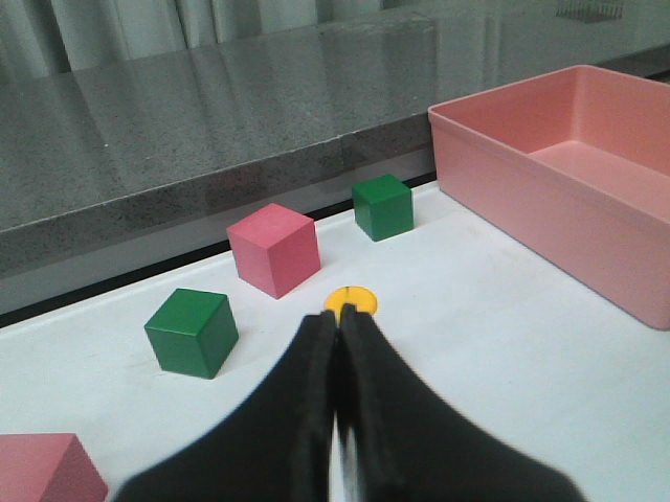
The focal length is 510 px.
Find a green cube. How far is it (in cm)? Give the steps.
Position in the image: (192, 332)
Edges: (144, 325), (237, 339)
Size in the image = √((237 - 144)² + (339 - 325)²) = 94 px
True size ≈ 7.6 cm
Distance = focal length · true size / size in the image = 510 · 7.6 / 94 = 41.2 cm
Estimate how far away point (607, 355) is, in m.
0.39
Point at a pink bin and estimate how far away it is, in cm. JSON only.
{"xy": [557, 156], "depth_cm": 64.9}
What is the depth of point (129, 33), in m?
1.01
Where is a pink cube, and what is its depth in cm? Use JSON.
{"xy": [273, 243], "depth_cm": 46.1}
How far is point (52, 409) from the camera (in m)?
0.41
